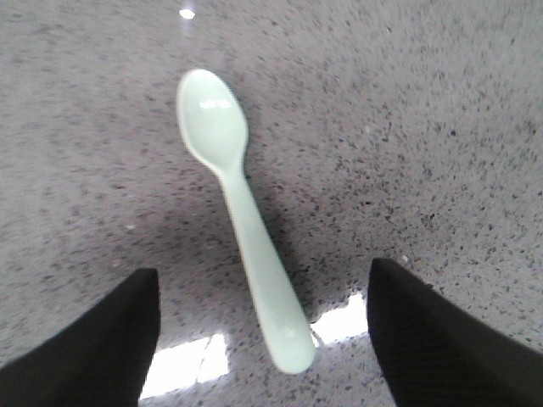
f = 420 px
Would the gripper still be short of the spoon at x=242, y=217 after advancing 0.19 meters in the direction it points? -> no
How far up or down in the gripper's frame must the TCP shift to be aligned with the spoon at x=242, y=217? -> 0.023 meters down
